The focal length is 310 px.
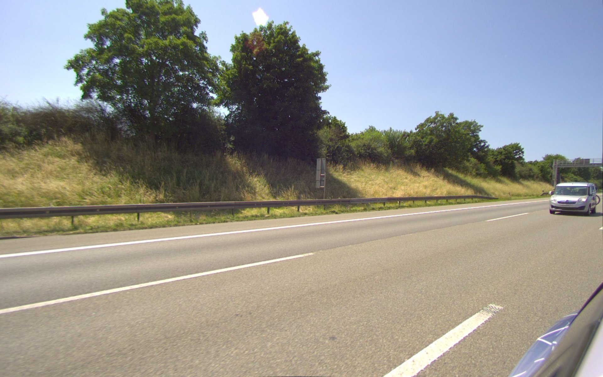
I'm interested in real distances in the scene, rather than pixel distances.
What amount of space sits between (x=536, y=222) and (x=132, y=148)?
21.8 meters

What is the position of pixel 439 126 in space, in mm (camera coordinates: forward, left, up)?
(43858, -20049, 7944)

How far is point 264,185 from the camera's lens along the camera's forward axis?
20.7 metres

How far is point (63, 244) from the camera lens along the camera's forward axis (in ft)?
25.9

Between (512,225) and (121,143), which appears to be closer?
(512,225)

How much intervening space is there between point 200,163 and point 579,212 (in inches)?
916

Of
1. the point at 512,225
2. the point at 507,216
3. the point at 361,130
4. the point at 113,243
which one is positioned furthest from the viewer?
the point at 361,130

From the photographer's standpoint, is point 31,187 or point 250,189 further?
point 250,189

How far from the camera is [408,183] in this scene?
34.2m

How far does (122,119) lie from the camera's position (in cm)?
2170

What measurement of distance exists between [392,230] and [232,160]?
15308 millimetres

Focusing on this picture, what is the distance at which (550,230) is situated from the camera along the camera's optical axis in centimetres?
1061

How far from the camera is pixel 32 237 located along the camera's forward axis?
8.99 meters

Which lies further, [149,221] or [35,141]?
[35,141]

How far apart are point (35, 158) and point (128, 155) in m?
4.16

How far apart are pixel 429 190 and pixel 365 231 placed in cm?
2553

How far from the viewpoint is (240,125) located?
2631cm

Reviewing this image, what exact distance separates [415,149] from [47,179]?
43.1 metres

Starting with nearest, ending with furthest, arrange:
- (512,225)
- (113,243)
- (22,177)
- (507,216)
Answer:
(113,243) → (512,225) → (22,177) → (507,216)

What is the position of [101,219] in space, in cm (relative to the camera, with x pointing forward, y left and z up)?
(1255, 790, -133)

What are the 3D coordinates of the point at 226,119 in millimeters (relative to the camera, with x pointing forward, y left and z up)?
(26107, 5940, 5260)

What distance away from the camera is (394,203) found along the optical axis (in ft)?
87.0

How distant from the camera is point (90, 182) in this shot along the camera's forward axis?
47.9ft
